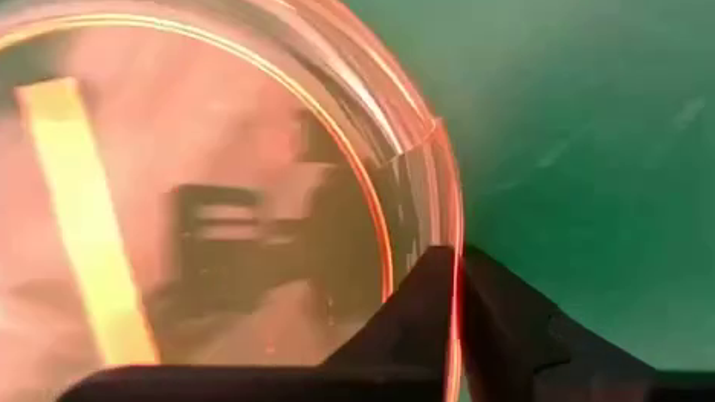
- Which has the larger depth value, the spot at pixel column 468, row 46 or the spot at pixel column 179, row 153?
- The spot at pixel column 179, row 153
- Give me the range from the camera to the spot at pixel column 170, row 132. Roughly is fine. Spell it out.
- Eleven centimetres
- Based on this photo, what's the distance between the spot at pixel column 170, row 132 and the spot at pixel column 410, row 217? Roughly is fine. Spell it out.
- Six centimetres
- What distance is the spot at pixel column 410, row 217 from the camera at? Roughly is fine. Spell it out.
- Eleven centimetres
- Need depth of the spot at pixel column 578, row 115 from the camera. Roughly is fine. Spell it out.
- Nine centimetres
